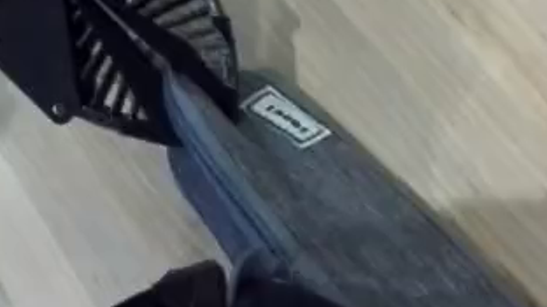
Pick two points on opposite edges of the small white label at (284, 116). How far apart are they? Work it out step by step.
True size ~ 3.6 cm
Edges: (254, 95), (319, 141)
Apparent size = sqrt((319 - 254)**2 + (141 - 95)**2) = 80 px
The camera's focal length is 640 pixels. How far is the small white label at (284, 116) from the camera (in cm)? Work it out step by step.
Depth = focal length * true size / apparent size = 640 * 3.6 / 80 = 28.8 cm
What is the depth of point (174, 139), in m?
0.260
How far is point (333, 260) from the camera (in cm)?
22.6
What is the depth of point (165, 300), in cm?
15.9
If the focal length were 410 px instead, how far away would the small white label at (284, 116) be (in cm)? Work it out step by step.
Depth = focal length * true size / apparent size = 410 * 3.6 / 80 = 18.4 cm
